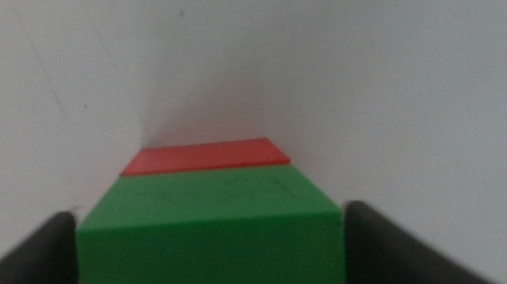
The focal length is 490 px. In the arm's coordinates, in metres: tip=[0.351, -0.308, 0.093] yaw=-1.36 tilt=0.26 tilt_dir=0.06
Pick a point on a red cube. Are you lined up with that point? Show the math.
Red cube: at (204, 156)
Going straight down, the gripper lands at: (211, 244)
Error right in the picture ≈ 0.002 m
Error up in the picture ≈ 0.012 m
Picture right, in the arm's axes = (cos(yaw), sin(yaw)) = (cos(-1.36), sin(-1.36)) = (0.209, -0.978)
Picture up, in the arm's axes = (-sin(yaw), cos(yaw)) = (0.978, 0.209)
Move = error right * picture right + error up * picture up = 0.002 * (0.209, -0.978) + 0.012 * (0.978, 0.209) = (0.012, 0.001) m
Target = tip + move = (0.351, -0.308) + (0.012, 0.001) = (0.363, -0.307) m
Distance to move = sqrt(0.012^2 + 0.001^2) = 0.012 m
Lined up (within 0.02 m)? 0.012 < 0.02, so yes
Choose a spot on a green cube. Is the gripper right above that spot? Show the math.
Green cube: at (212, 240)
Going straight down, the gripper lands at: (211, 244)
Error right in the picture ≈ 0.000 m
Error up in the picture ≈ 0.008 m
Picture right, in the arm's axes = (cos(yaw), sin(yaw)) = (cos(-1.36), sin(-1.36)) = (0.209, -0.978)
Picture up, in the arm's axes = (-sin(yaw), cos(yaw)) = (0.978, 0.209)
Move = error right * picture right + error up * picture up = 0.000 * (0.209, -0.978) + 0.008 * (0.978, 0.209) = (0.008, 0.002) m
Target = tip + move = (0.351, -0.308) + (0.008, 0.002) = (0.359, -0.306) m
Distance to move = sqrt(0.008^2 + 0.002^2) = 0.008 m
Lined up (within 0.02 m)? 0.008 < 0.02, so yes
